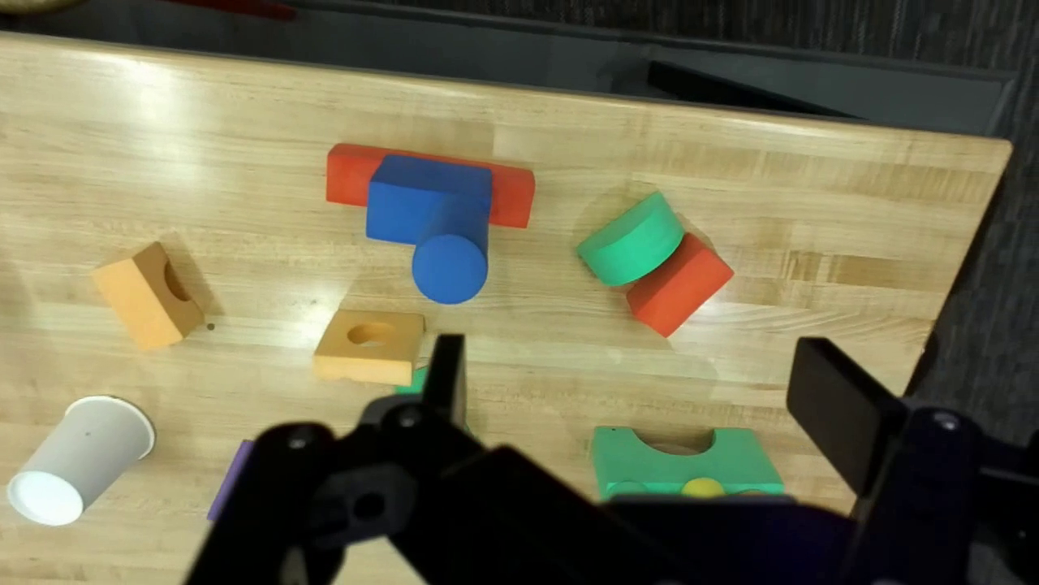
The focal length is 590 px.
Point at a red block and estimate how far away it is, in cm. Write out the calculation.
Location: (669, 293)
Opposite edges: (642, 320), (713, 252)
Apparent size = √((713 - 642)² + (320 - 252)²) = 98 px
Physical size ≈ 7.6 cm
Depth = focal length × physical size / apparent size = 590 × 7.6 / 98 = 45.8 cm
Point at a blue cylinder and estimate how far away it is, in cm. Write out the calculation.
Location: (449, 261)
Opposite edges: (414, 249), (486, 251)
Apparent size = √((486 - 414)² + (251 - 249)²) = 72 px
Physical size ≈ 3.5 cm
Depth = focal length × physical size / apparent size = 590 × 3.5 / 72 = 28.7 cm
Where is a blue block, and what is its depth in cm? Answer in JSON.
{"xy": [412, 184], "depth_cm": 36.0}
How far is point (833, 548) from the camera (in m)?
0.084
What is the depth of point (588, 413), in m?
0.563
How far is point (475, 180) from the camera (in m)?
0.385
